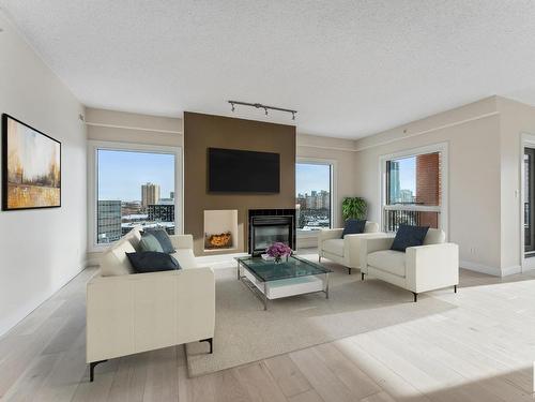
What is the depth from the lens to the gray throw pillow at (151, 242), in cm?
281.3
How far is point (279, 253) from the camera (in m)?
3.45
